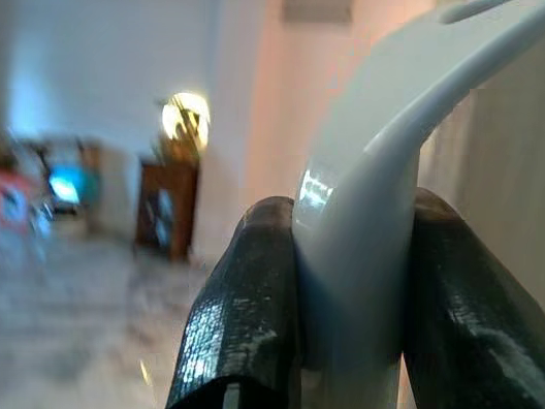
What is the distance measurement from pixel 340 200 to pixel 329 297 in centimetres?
1.7

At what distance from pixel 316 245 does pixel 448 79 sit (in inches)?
1.23

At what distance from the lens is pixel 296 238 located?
7.1 cm

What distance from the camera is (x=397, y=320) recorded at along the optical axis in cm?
7.3

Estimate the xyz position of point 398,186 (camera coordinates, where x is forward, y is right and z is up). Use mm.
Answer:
(62, 19, 3)

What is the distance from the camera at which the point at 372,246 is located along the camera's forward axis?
0.214 feet

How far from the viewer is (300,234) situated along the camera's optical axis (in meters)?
0.070

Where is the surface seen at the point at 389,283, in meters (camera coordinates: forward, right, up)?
(0.069, 0.019, -0.013)

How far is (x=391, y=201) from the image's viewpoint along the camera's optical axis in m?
0.063

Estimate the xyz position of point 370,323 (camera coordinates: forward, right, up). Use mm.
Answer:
(72, 17, -20)

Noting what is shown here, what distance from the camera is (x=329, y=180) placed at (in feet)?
0.216

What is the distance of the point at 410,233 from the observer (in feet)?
0.224

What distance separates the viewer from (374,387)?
8.1 cm

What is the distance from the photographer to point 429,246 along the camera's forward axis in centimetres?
6.8
